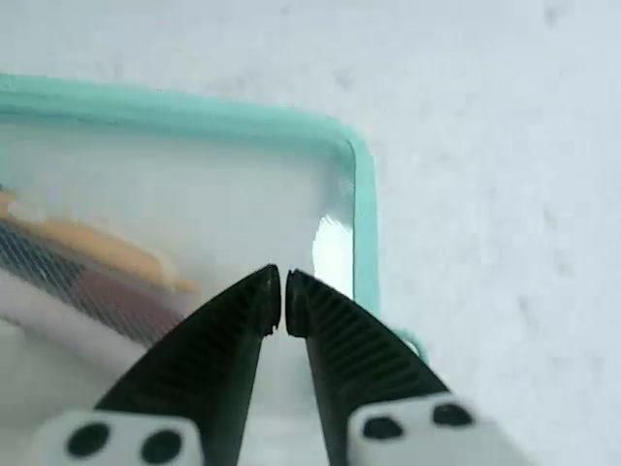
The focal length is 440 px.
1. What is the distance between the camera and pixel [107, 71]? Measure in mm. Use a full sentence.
Along the camera's viewing axis, pixel [107, 71] is 237 millimeters out.
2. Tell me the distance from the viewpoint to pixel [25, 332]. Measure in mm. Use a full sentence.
Pixel [25, 332] lies at roughly 175 millimeters from the camera.
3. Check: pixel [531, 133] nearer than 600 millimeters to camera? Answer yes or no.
Yes
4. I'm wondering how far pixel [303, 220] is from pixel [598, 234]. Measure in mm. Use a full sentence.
The direct distance between pixel [598, 234] and pixel [303, 220] works out to 155 millimeters.
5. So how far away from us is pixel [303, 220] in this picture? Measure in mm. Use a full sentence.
Pixel [303, 220] is at a depth of 213 millimeters.
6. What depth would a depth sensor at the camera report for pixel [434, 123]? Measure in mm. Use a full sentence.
The depth of pixel [434, 123] is 251 millimeters.
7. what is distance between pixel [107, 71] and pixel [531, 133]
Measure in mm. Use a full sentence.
Measured in 3D, the distance from pixel [107, 71] to pixel [531, 133] is 240 millimeters.
